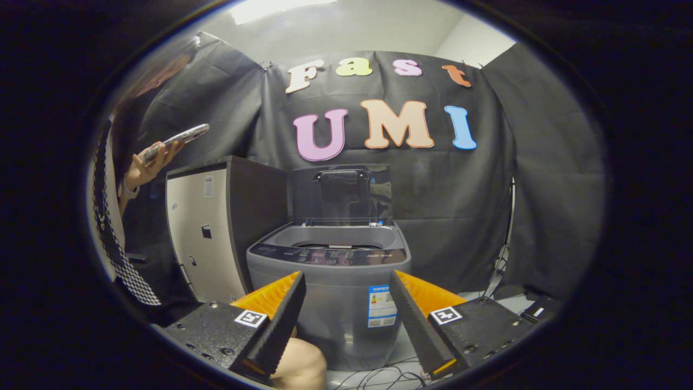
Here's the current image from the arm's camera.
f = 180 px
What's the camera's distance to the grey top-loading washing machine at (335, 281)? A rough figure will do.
281 mm

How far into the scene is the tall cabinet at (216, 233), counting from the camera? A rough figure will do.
318 mm

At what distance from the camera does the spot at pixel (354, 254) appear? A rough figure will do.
325 mm

